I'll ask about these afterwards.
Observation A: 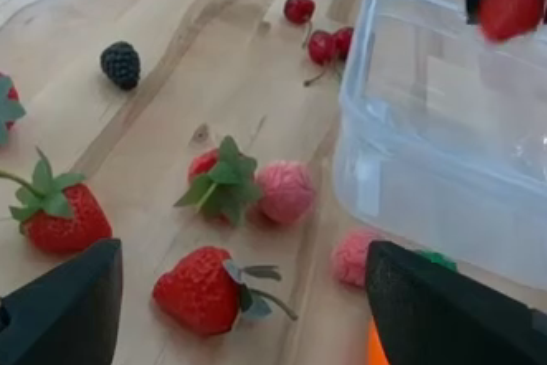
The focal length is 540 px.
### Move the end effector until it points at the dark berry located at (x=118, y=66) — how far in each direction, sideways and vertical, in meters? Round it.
0.06m to the left, then 0.01m up

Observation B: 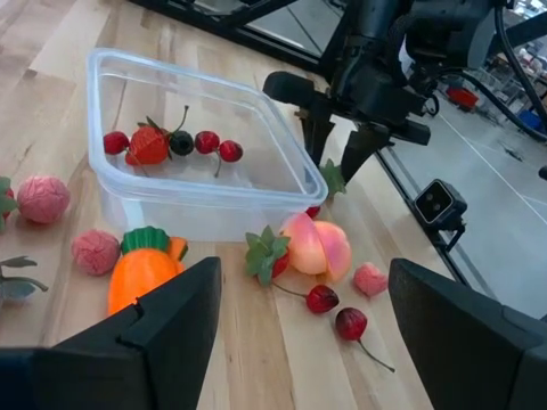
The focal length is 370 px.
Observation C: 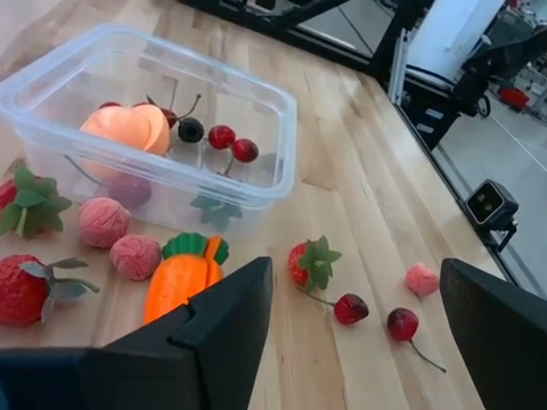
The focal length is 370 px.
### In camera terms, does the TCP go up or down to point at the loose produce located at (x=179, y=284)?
down

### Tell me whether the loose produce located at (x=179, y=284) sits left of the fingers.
yep

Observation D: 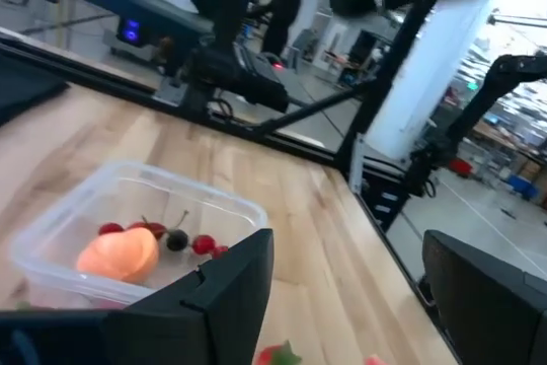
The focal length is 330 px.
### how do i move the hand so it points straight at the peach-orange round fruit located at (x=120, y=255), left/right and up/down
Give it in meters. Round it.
0.17m to the left, then 0.09m down

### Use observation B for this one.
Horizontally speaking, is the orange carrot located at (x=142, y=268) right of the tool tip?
nope

